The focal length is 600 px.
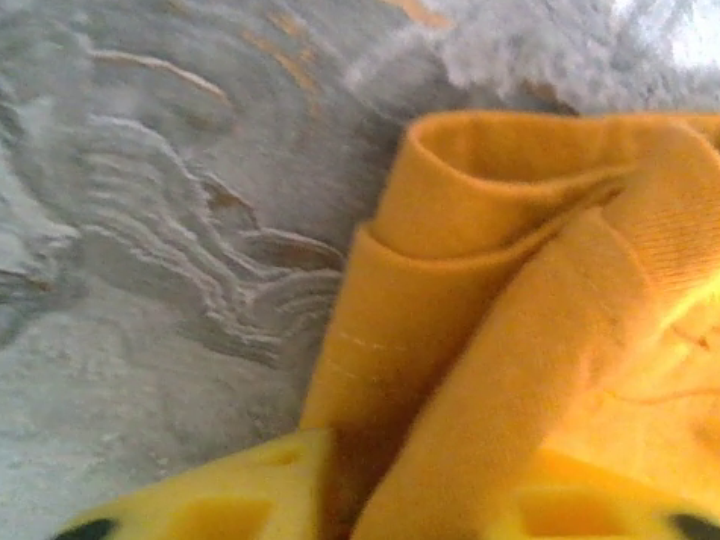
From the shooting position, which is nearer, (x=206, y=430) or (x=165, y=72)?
(x=165, y=72)

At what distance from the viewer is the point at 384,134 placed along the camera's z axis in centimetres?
7.8

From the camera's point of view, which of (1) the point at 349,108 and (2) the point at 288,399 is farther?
(2) the point at 288,399

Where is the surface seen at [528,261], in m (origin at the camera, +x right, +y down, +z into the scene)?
(0.020, -0.001, 0.070)

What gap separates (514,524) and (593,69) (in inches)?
2.57

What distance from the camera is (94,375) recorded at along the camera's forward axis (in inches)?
3.15

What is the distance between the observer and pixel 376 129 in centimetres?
7.7

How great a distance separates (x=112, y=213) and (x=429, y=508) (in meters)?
0.049

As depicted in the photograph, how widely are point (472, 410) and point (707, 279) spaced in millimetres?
29

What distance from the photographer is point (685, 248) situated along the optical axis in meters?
0.060

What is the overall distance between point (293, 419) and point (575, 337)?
56 millimetres

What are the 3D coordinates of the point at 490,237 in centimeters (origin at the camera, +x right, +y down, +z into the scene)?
(1.6, -0.4, 7.2)

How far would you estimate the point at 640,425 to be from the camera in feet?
0.458

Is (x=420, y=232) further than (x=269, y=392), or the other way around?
(x=269, y=392)

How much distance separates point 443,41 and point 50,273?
0.181ft

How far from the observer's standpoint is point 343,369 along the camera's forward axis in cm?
8.2

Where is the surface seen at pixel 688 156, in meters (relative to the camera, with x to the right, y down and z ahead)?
(0.036, -0.012, 0.062)

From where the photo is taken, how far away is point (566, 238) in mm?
65

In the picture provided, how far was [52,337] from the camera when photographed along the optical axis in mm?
74

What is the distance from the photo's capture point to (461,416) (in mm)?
67

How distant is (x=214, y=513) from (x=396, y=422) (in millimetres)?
26
